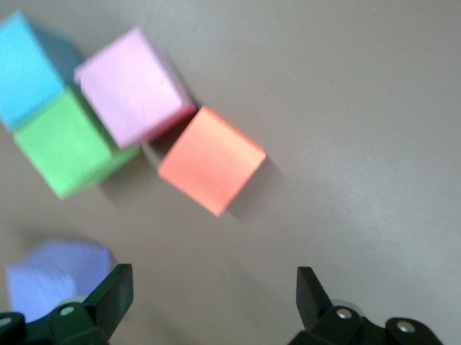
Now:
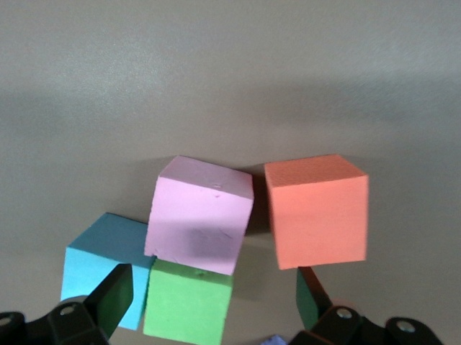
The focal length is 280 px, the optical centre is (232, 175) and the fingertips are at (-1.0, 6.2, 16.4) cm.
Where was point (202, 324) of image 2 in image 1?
[64, 167]
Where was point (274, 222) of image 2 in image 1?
[183, 134]
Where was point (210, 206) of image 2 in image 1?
[151, 86]
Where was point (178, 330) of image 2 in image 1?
[42, 154]
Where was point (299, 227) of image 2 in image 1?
[196, 149]
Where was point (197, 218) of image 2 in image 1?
[134, 84]
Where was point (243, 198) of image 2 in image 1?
[177, 98]
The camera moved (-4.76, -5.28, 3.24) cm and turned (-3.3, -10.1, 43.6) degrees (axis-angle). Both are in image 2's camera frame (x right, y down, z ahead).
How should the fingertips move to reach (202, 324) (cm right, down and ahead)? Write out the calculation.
In image 1: (64, 167)
Lens distortion: small
Without the rotation = (64, 167) rotated by (3.3, 10.1, -43.6) degrees = (153, 245)
Shift in y = 245 − 324 = -79 px
Pixels from centre = 245 − 175 = 70 px
Depth = (focal length × move down − pixels from centre × move ahead) / shift = (280 × (-5.28) − 70 × 3.24) / (-79) = (-1478.4 − 226.8) / (-79) = -1705.2 / (-79) = 21.6 cm
Right of the camera = (x − centre x) × depth / focal length = (202 − 232) × 21.6 / 280 = -2.3 cm
Down from the camera = (y − centre y) × depth / focal length = (324 − 175) × 21.6 / 280 = 11.5 cm
From the fingertips = (right, down, depth) − fingertips = (-2.3, 11.5, 21.6) − (-1.0, 6.2, 16.4) = (-1.3, 5.3, 5.2) cm
Between the fingers? no
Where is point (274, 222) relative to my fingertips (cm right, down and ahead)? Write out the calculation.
In image 1: (183, 134)
Lens distortion: small
Without the rotation = (183, 134) rotated by (3.3, 10.1, -43.6) degrees = (208, 147)
Shift in y = 147 − 222 = -75 px
Pixels from centre = 147 − 175 = -28 px
Depth = (focal length × move down − pixels from centre × move ahead) / shift = (280 × (-5.28) − (-28) × 3.24) / (-75) = (-1478.4 − (-90.72)) / (-75) = -1387.68 / (-75) = 18.5 cm
Right of the camera = (x − centre x) × depth / focal length = (274 − 232) × 18.5 / 280 = 2.8 cm
Down from the camera = (y − centre y) × depth / focal length = (222 − 175) × 18.5 / 280 = 3.1 cm
From the fingertips = (right, down, depth) − fingertips = (2.8, 3.1, 18.5) − (-1.0, 6.2, 16.4) = (3.8, -3.1, 2.1) cm
Between the fingers? no
